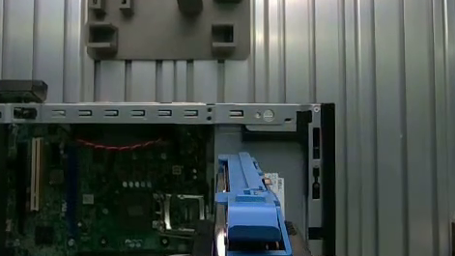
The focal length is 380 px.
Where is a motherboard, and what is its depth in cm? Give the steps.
Location: (100, 195)
Edge pixels: (7, 218), (202, 218)
Size in pixels = 202 - 7 = 195 px
True size ≈ 23.7 cm
Distance = focal length * true size / size in pixels = 380 * 23.7 / 195 = 46.2 cm
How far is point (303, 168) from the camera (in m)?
0.330
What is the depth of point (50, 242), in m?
0.459
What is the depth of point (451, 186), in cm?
49.6
